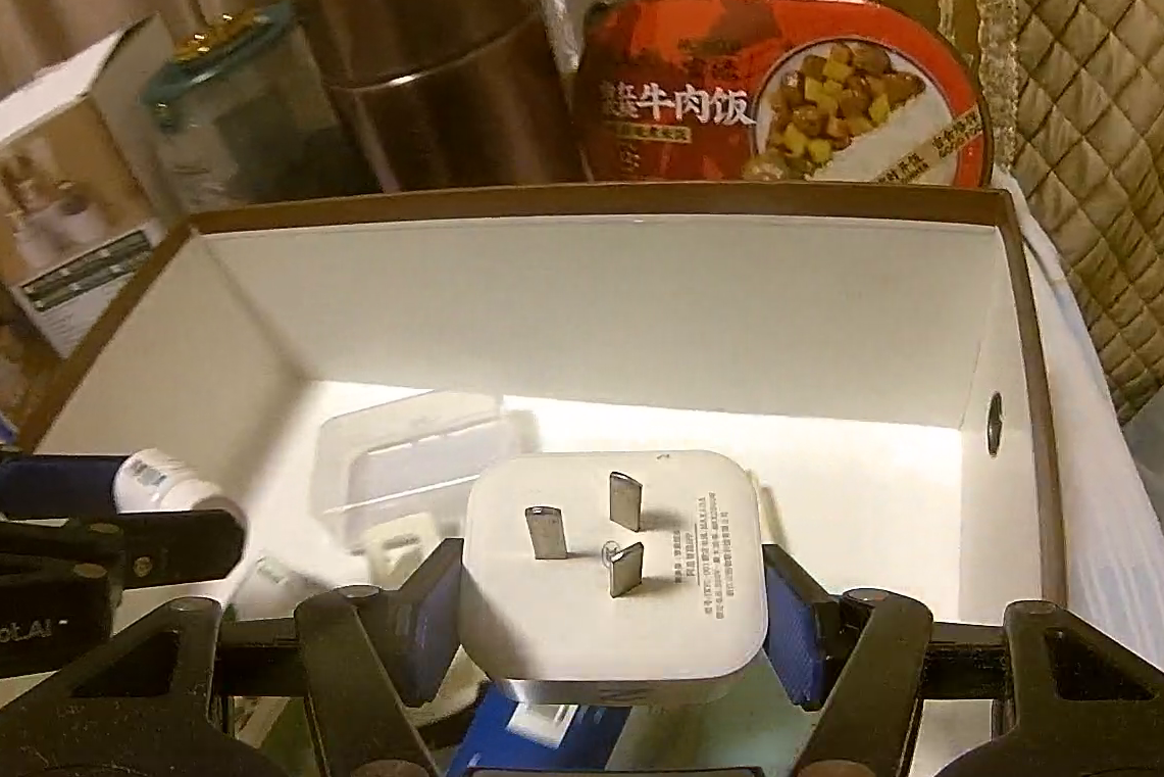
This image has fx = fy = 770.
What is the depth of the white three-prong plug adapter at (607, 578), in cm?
12.8
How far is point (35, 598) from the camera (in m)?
0.105
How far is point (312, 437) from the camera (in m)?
0.359
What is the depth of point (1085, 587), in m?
0.231
